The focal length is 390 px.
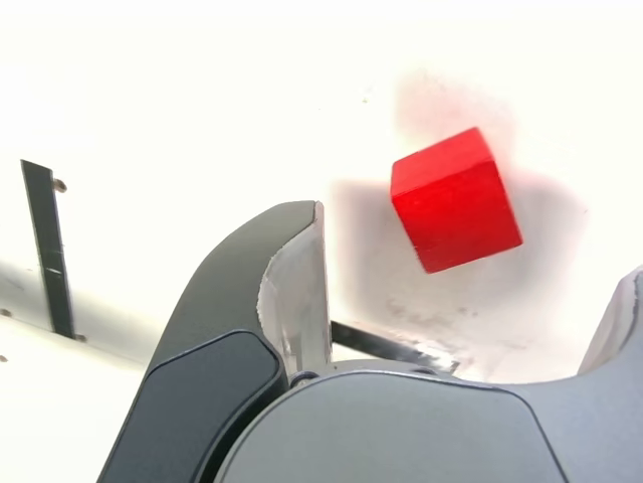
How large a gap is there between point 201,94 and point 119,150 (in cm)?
6.2

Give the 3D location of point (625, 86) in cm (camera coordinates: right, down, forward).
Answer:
(12.2, -6.2, 15.5)

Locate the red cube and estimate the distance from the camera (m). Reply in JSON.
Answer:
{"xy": [456, 199], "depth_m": 0.149}

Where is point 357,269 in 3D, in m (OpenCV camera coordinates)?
(0.022, 0.015, 0.224)

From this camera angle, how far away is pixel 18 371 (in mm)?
351

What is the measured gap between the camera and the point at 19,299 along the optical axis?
0.972 feet

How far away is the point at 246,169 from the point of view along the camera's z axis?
0.673 ft

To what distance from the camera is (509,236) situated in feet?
0.502

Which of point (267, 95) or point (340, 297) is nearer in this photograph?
point (267, 95)

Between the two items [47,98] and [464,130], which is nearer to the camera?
[464,130]

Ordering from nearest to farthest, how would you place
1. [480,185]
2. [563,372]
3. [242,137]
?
[480,185]
[242,137]
[563,372]

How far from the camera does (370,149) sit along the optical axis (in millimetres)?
187

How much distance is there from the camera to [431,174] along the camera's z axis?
154 mm

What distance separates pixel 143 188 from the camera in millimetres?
223

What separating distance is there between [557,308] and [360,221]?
118 mm

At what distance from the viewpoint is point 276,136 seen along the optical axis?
0.632 ft

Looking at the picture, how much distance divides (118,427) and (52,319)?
0.444 ft

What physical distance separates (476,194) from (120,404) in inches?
13.74
